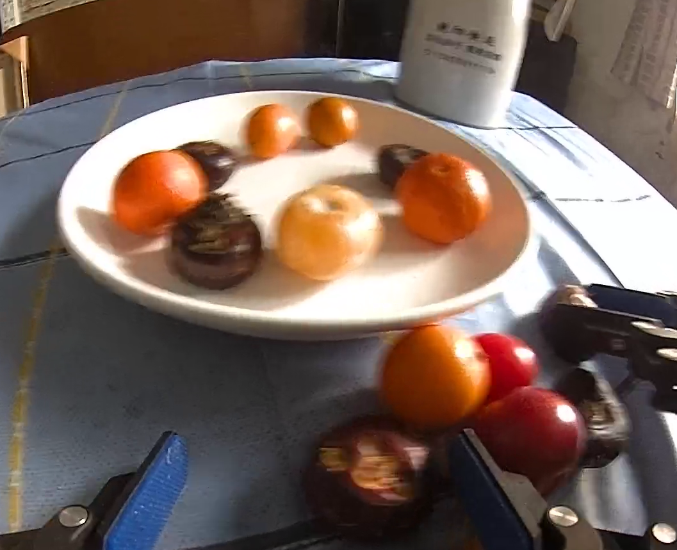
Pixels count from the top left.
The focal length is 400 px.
Prompt: How much farther away does the spot at pixel column 426, row 127 sit than the spot at pixel column 79, row 199?
Response: 0.120 m

Prompt: What is the depth value of the spot at pixel column 460, row 266?
Response: 0.187 m

Prompt: Estimate the extra distance from the camera to the spot at pixel column 319, row 354 compared with the spot at pixel column 371, row 544.
Response: 0.052 m

Prompt: Camera-to-spot at pixel column 271, row 451 range?
Response: 0.120 m

Prompt: How much distance separates the camera from the spot at pixel column 524, row 36?
Response: 0.362 m

